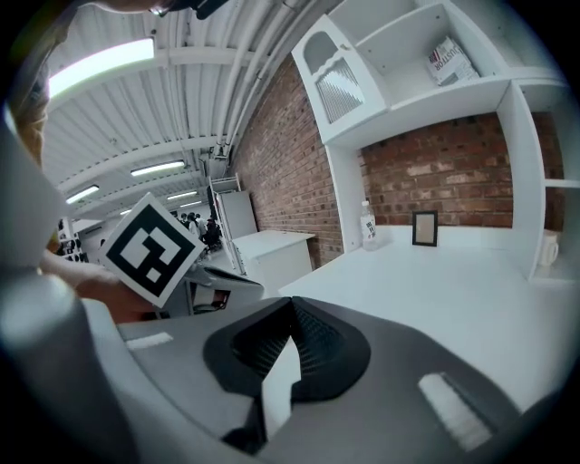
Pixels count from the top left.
Need the farther of the spot at pixel x=277, y=128 and the spot at pixel x=222, y=142 from the camera.
spot at pixel x=222, y=142
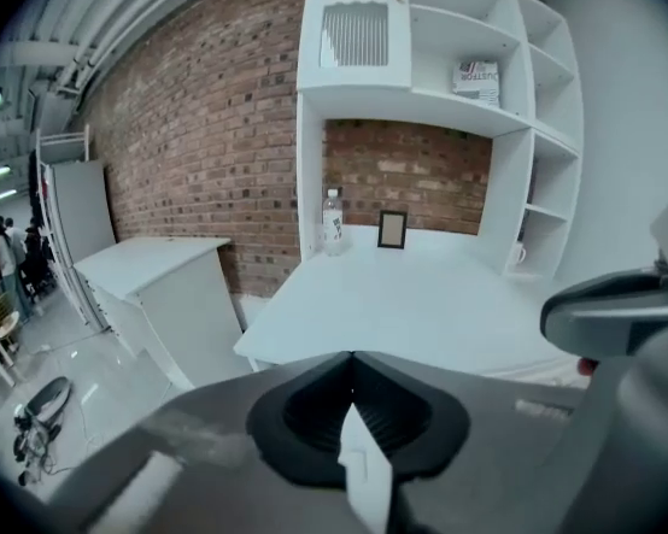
Need the farther of the spot at pixel x=362, y=304 and the spot at pixel x=381, y=228 from the camera.
spot at pixel x=381, y=228
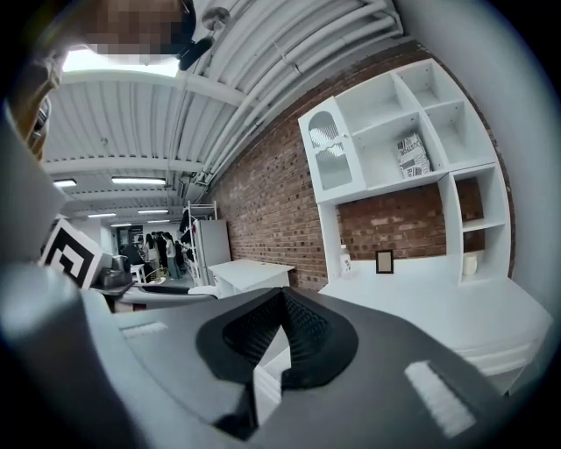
Need the farther of the spot at pixel x=336, y=133 and the spot at pixel x=229, y=264 from the camera.
spot at pixel x=229, y=264
